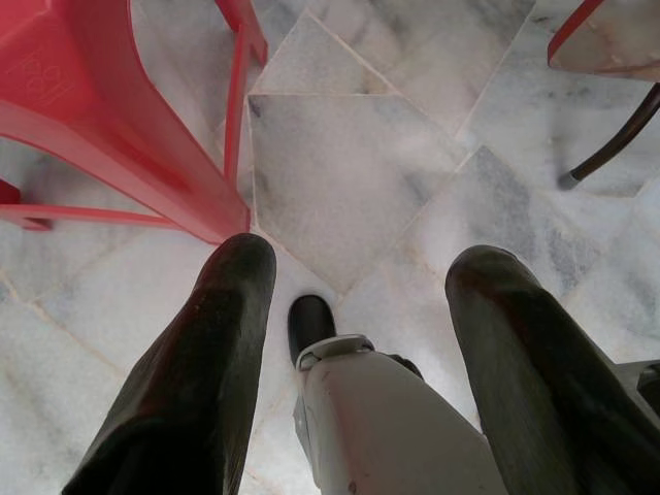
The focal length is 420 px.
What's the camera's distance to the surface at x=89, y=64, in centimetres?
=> 23.8 centimetres
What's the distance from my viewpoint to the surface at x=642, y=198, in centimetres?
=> 69.5 centimetres
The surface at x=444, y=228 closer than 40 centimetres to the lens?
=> nope
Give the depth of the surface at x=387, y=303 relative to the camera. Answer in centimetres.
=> 65.3 centimetres
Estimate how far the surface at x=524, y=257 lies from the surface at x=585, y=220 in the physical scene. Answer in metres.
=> 0.123 metres
